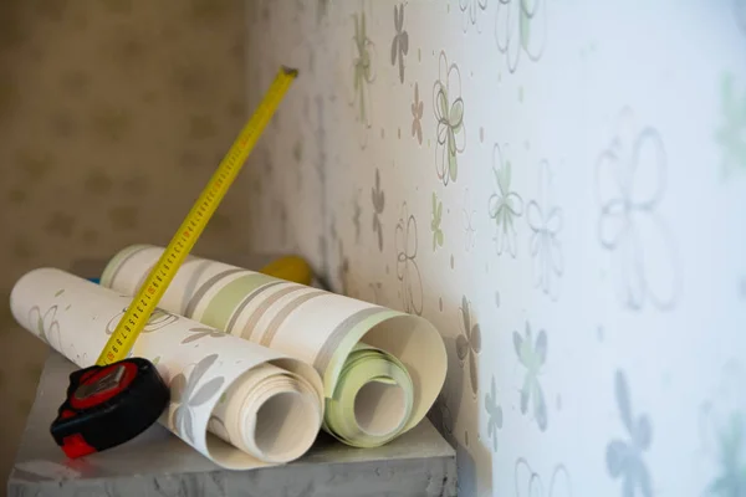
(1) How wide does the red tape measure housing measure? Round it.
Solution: Looks like 6 cm.
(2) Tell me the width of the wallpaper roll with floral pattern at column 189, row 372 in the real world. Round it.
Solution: Something like 8 cm.
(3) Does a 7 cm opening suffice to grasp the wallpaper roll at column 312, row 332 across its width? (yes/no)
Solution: no
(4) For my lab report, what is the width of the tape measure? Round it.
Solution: The tape measure: about 7 cm.
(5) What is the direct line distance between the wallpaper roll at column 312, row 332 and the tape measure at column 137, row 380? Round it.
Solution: The distance is about 15 cm.
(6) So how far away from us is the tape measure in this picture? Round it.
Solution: Close to 109 cm.
